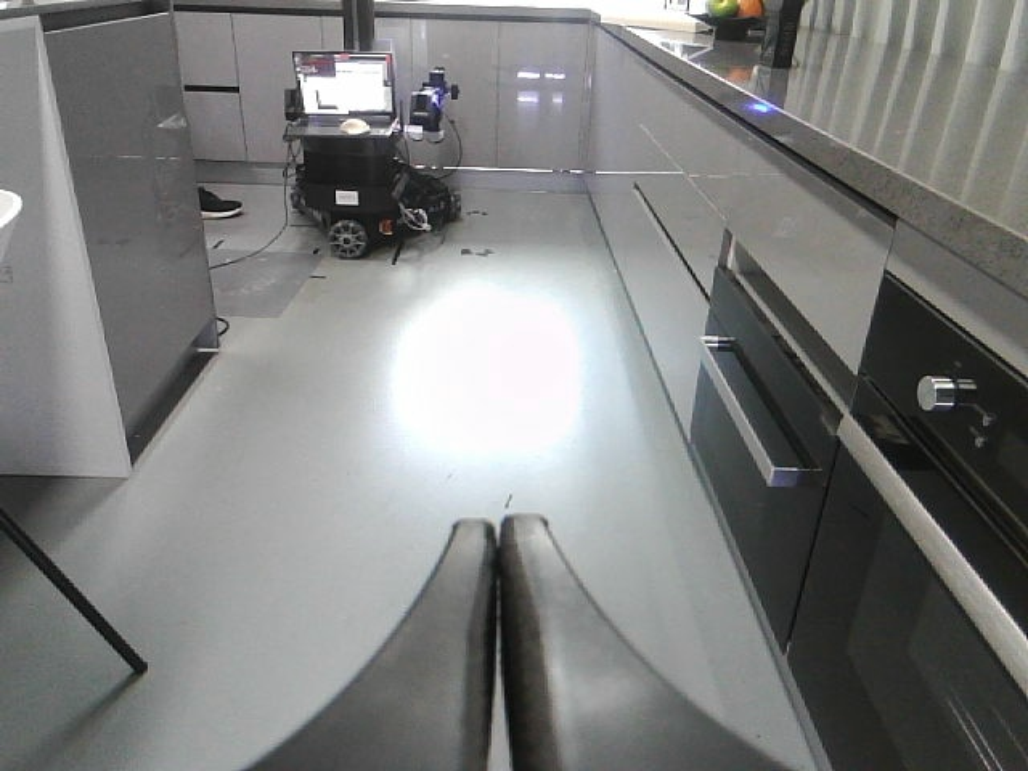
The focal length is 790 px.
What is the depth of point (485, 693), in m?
0.07
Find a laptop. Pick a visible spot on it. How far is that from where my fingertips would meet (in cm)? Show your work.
Where the fingertips would meet: at (496, 548), depth ≈ 12.0 cm
Laptop: at (344, 84), depth ≈ 288.5 cm
Forward = object depth - fingertip depth = 288.5 - 12.0 = 276.5 cm
Right of the fingertips ≈ -54.3 cm
Down from the fingertips ≈ -99.3 cm
Total distance = sqrt(forward^2 + right^2 + down^2) = sqrt(276.5^2 + (-54.3)^2 + (-99.3)^2) = 298.8 cm
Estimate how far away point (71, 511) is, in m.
1.59
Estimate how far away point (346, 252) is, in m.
2.99
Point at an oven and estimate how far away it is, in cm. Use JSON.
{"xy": [908, 649], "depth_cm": 80.3}
